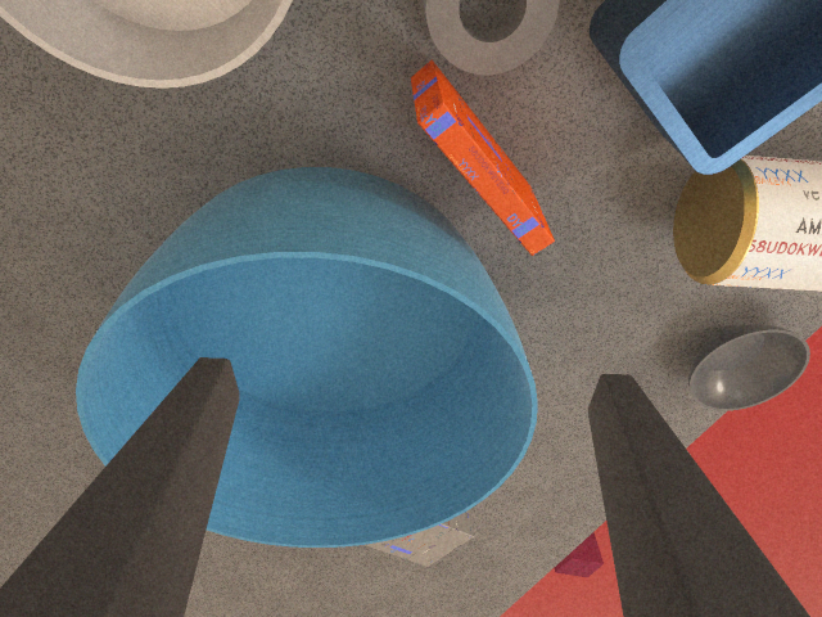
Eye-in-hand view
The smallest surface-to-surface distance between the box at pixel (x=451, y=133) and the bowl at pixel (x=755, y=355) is 18 centimetres.
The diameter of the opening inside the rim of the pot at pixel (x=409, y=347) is 24 centimetres.
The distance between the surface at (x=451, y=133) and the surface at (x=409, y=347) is 20 centimetres.
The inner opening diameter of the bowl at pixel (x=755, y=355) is 8 centimetres.
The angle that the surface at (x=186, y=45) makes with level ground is 73 deg.
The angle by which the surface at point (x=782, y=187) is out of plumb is 30 deg.
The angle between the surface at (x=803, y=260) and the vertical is 90 deg.
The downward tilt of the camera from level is 50 deg.
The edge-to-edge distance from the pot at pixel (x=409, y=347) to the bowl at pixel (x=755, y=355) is 15 centimetres.
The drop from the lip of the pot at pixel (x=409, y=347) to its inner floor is 11 centimetres.
